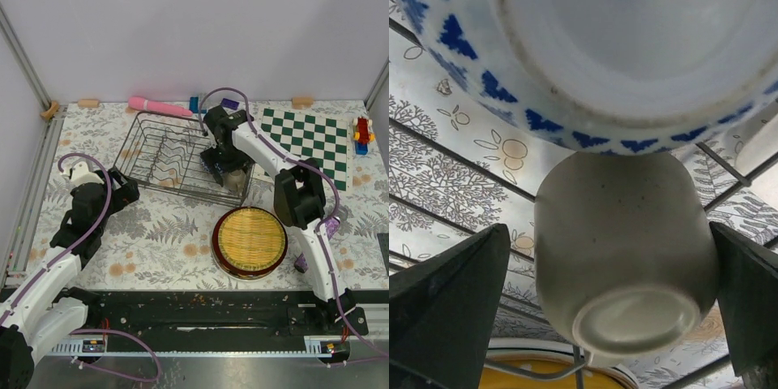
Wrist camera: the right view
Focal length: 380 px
<question>I want to know the distance between the gripper fingertips and the blue-and-white patterned bowl seen at 629,44. Reply in plain English.</question>
<answer>Distance from the fingertips to the blue-and-white patterned bowl seen at 629,44: 9.5 centimeters.</answer>
<question>Range to the small olive cup seen at 624,256? Answer in a sentence.</question>
<answer>The estimated depth of the small olive cup seen at 624,256 from the camera is 10.1 centimeters.</answer>
